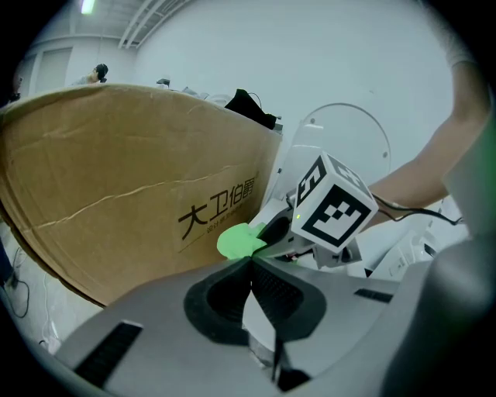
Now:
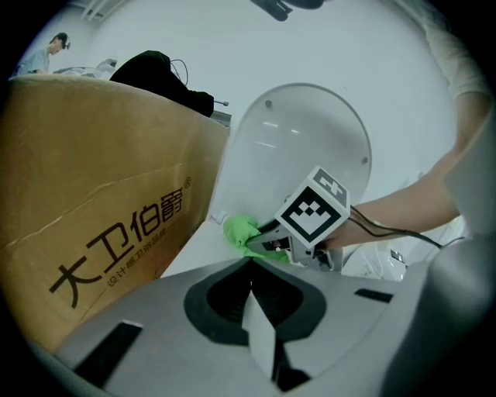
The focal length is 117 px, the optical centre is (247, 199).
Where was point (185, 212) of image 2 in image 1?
[253, 196]
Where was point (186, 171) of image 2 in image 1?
[258, 166]
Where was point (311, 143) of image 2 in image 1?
[343, 145]
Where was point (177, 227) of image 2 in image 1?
[246, 206]
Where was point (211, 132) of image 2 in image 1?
[272, 140]
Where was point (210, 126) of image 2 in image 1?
[272, 136]
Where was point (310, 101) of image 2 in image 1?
[340, 116]
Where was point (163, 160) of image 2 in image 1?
[250, 157]
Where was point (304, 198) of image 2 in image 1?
moved
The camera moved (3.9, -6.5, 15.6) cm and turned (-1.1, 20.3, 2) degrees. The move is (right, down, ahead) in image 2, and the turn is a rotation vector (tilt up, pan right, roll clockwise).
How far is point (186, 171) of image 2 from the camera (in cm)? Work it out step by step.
Match in image 1: (258, 166)
Lens distortion: too large to triangulate
Estimated depth ≈ 29.0 cm
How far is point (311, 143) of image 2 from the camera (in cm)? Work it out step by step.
Match in image 1: (343, 145)
Lens distortion: too large to triangulate
Estimated depth ≈ 22.9 cm
